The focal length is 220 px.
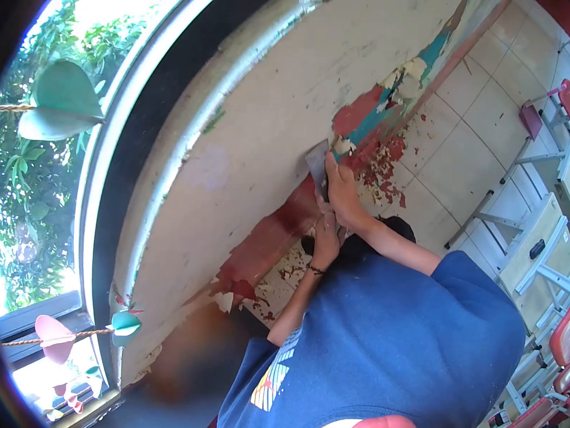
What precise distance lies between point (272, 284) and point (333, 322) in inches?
59.16

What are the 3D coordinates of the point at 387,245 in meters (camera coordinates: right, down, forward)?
(0.181, 0.056, 0.354)

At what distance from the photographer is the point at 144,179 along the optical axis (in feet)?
0.512

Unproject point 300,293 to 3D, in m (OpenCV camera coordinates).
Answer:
(0.029, 0.165, 0.435)

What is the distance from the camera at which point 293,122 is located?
8.64 inches

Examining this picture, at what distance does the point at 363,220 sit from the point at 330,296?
0.464 feet

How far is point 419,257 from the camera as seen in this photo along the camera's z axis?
341 millimetres

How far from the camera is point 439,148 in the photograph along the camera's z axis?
1179mm

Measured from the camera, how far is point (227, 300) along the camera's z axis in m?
0.665

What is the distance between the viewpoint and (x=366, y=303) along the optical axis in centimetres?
25.2

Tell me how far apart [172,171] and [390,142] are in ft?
4.673

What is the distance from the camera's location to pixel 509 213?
2.955 feet

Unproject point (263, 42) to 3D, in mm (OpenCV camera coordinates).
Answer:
(-18, -112, 111)

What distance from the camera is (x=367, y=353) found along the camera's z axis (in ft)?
0.588

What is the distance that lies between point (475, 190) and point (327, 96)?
152.9 centimetres

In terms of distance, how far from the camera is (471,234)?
1.083 metres
